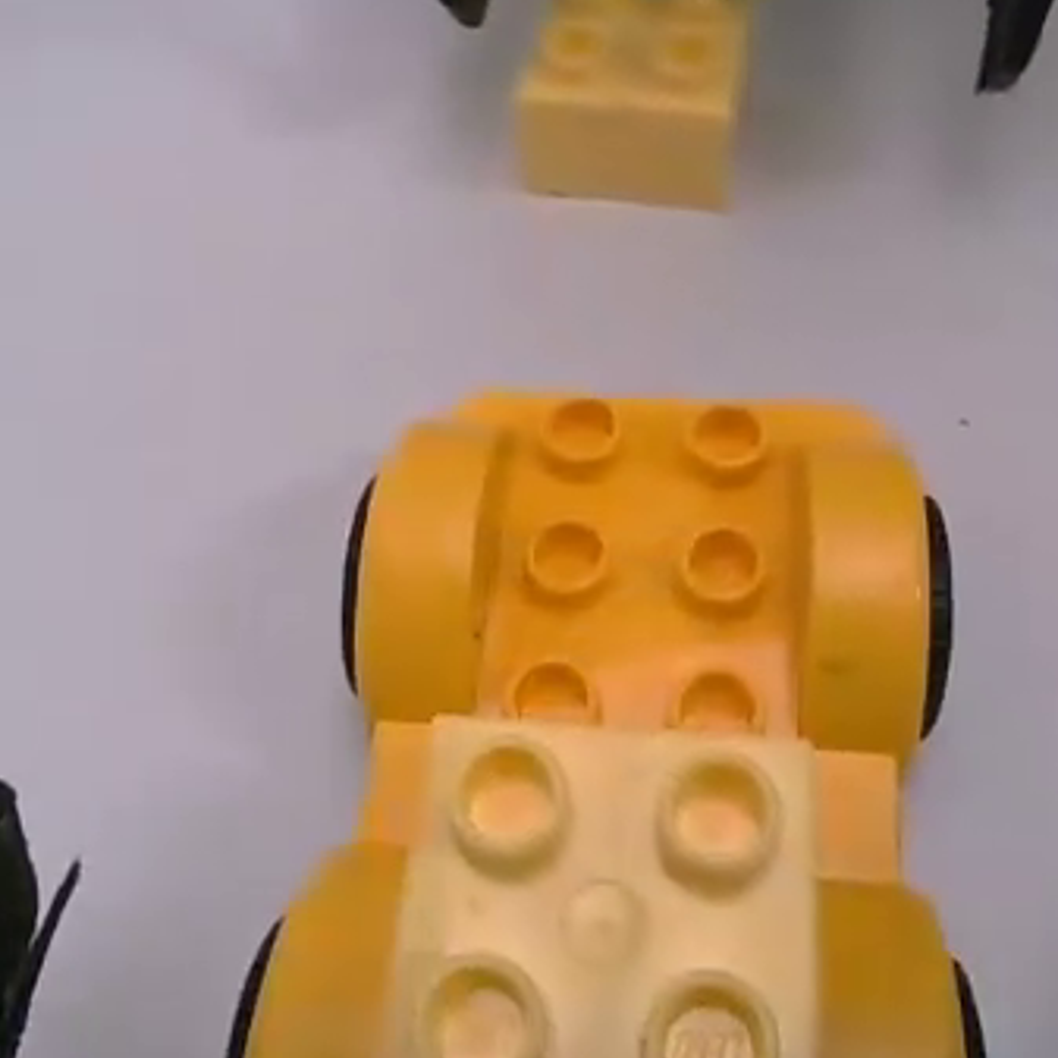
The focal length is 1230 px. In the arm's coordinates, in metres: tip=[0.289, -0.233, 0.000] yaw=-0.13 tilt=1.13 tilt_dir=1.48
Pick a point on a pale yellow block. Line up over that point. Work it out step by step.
Pale yellow block: at (607, 971)
Going straight down, the gripper lands at: (623, 857)
Error right in the picture ≈ -0.001 m
Error up in the picture ≈ -0.008 m
Picture right, in the arm's axes = (cos(yaw), sin(yaw)) = (cos(-0.13), sin(-0.13)) = (0.992, -0.130)
Picture up, in the arm's axes = (-sin(yaw), cos(yaw)) = (0.130, 0.992)
Move = error right × picture right + error up × picture up = -0.001 × (0.992, -0.130) + (-0.008) × (0.130, 0.992) = (-0.002, -0.008) m
New position = tip + move = (0.289, -0.233) + (-0.002, -0.008) = (0.287, -0.241) m
Distance to move = √((-0.002)² + (-0.008)²) = 0.008 m
Lined up to begin with (within 0.02 m)? 0.008 < 0.02, so yes
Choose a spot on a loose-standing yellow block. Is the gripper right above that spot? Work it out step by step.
Loose-standing yellow block: at (629, 98)
Going straight down, the gripper lands at: (623, 857)
Error right in the picture ≈ 0.001 m
Error up in the picture ≈ 0.114 m
Picture right, in the arm's axes = (cos(yaw), sin(yaw)) = (cos(-0.13), sin(-0.13)) = (0.992, -0.130)
Picture up, in the arm's axes = (-sin(yaw), cos(yaw)) = (0.130, 0.992)
Move = error right × picture right + error up × picture up = 0.001 × (0.992, -0.130) + 0.114 × (0.130, 0.992) = (0.016, 0.113) m
New position = tip + move = (0.289, -0.233) + (0.016, 0.113) = (0.305, -0.120) m
Distance to move = √(0.016² + 0.113²) = 0.114 m
Lined up (within 0.02 m)? 0.114 ≥ 0.02, so no
